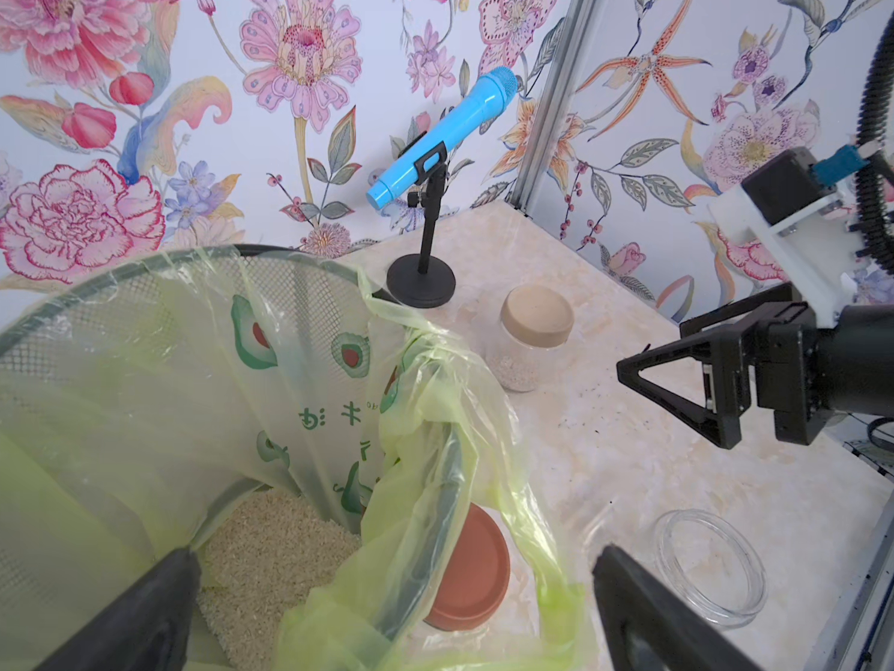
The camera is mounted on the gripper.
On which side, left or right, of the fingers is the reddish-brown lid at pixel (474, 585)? Right, judging by the image.
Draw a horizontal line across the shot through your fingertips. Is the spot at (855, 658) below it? Yes.
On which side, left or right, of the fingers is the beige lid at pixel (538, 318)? Right, judging by the image.
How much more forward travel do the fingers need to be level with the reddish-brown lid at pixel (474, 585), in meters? Looks like 0.121 m.
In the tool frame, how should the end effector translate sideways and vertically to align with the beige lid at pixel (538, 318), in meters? Move 0.161 m to the right and 0.098 m down.
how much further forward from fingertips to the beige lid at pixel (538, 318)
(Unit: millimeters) It's 366 mm.
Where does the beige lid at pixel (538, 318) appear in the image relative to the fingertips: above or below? In the image, the beige lid at pixel (538, 318) is above the fingertips.
